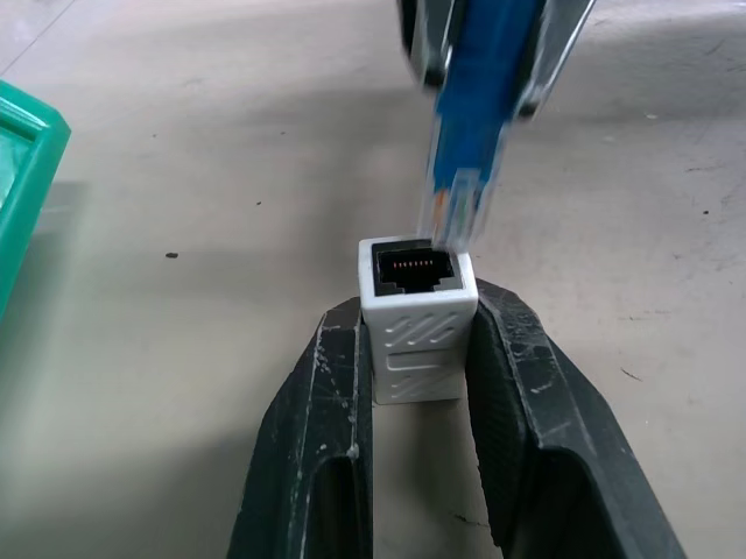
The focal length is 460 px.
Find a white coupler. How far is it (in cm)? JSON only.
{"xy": [416, 333], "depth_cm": 8.3}
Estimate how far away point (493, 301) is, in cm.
8.1
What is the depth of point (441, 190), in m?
0.08
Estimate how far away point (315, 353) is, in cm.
7.2
